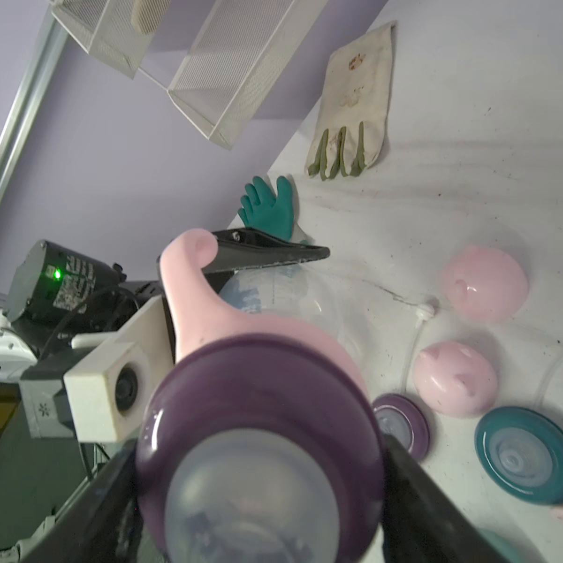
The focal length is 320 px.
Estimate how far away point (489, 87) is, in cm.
37.7
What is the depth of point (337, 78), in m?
0.56
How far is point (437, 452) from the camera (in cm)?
31.5
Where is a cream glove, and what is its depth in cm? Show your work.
Location: (348, 139)
Edge pixels: (340, 172), (371, 31)
Size in pixels = √((371 - 340)² + (172 - 31)²) = 144 px
True size ≈ 24.2 cm
Depth = focal length · true size / size in pixels = 320 · 24.2 / 144 = 53.8 cm
